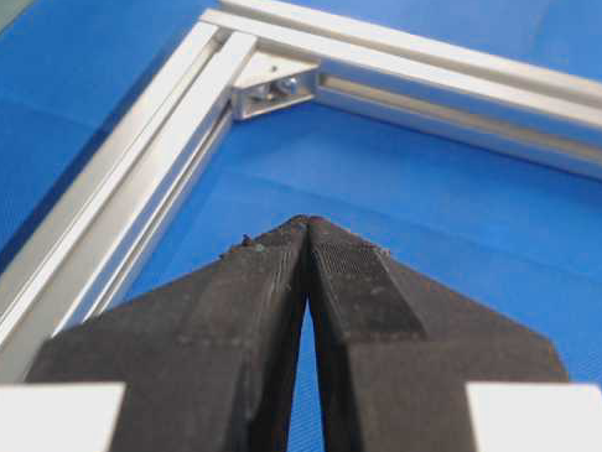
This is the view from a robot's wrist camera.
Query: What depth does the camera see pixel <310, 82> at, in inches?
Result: ~14.5in
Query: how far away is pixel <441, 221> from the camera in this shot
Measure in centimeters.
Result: ~32.4cm
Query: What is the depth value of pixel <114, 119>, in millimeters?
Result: ~367mm
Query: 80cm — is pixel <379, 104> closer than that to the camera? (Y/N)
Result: Y
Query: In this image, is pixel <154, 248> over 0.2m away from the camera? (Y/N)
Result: Y
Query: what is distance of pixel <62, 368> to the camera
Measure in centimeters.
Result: ~7.3cm
